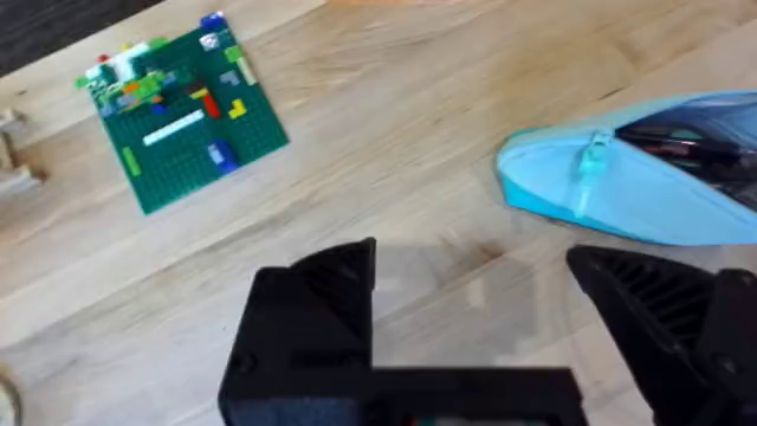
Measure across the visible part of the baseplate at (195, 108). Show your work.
Physical size ≈ 14.9 cm
Endpoints: (115, 149), (247, 82)
Size in the image = sqrt((247 - 115)^2 + (149 - 82)^2) = 148 px
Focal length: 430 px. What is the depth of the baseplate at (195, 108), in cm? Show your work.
Depth = focal length * physical size / size in the image = 430 * 14.9 / 148 = 43.3 cm
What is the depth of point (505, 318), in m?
0.400
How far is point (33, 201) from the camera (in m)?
0.433
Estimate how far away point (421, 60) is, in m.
0.445
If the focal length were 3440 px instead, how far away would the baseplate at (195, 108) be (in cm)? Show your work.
Depth = focal length * physical size / size in the image = 3440 * 14.9 / 148 = 346.3 cm
